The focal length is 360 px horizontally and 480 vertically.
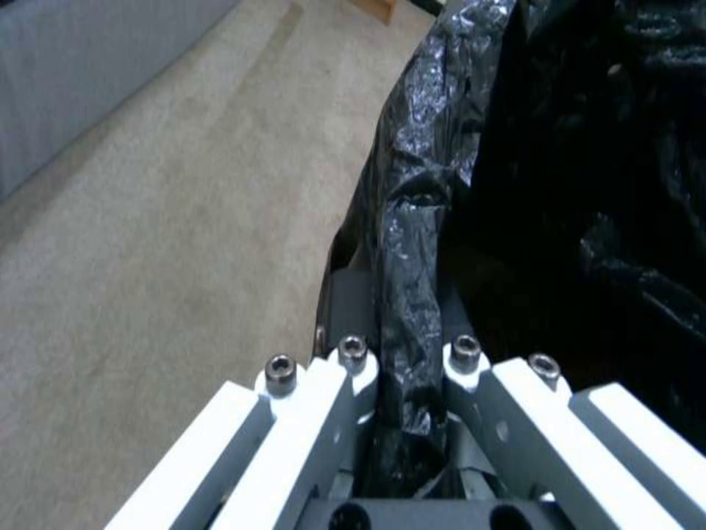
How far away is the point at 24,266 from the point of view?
45.1 cm

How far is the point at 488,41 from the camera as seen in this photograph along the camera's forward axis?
11.1 centimetres

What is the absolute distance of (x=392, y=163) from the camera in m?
0.101

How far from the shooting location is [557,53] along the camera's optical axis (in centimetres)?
15.7

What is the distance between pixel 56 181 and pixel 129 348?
0.241 metres

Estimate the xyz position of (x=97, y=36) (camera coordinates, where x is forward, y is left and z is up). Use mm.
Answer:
(525, 378, 253)

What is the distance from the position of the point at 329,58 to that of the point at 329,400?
3.484 feet

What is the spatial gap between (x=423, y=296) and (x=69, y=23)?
60.2 cm

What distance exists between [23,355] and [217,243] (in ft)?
0.835

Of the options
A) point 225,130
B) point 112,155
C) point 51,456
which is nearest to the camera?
point 51,456

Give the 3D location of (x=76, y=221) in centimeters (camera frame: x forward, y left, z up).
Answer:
(50.5, 39.4, 4.6)

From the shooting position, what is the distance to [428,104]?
0.348ft

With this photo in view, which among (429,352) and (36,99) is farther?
(36,99)

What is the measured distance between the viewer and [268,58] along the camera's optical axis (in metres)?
0.909

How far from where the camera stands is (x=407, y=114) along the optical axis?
105mm

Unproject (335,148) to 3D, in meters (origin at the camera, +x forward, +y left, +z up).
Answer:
(0.823, 0.041, 0.199)

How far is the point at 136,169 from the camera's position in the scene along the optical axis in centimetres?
58.8

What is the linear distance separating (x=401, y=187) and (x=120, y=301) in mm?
499

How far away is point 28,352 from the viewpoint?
0.407m

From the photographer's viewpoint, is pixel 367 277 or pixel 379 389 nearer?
pixel 379 389

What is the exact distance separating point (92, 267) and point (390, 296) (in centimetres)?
53.3

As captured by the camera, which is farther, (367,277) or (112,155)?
(112,155)

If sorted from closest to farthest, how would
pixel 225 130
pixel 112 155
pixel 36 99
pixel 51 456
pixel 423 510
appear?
pixel 423 510 < pixel 51 456 < pixel 36 99 < pixel 112 155 < pixel 225 130
